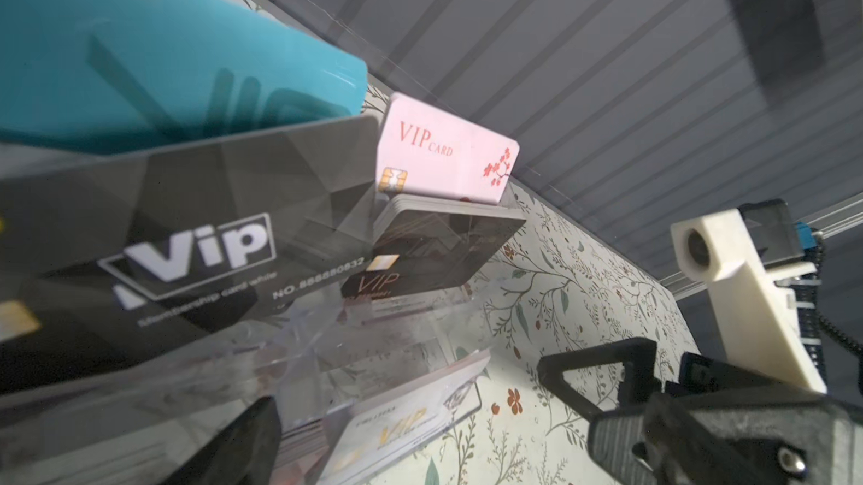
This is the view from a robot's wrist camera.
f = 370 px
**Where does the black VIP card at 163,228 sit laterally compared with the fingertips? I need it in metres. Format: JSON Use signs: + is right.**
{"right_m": -0.056}

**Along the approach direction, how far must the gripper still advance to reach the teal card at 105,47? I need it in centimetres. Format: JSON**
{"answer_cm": 0.8}

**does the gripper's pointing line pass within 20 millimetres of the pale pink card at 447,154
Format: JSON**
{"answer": false}

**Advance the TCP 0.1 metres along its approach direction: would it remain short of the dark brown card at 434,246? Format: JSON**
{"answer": false}

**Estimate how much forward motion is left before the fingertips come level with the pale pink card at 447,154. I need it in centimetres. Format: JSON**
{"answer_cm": 8.1}

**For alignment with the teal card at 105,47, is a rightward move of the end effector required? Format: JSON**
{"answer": false}

